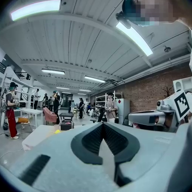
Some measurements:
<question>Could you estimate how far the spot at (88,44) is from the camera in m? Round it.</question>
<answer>~1.4 m</answer>
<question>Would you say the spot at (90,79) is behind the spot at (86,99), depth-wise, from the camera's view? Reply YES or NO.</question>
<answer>NO</answer>
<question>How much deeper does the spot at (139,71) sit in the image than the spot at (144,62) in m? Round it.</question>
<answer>~0.7 m</answer>
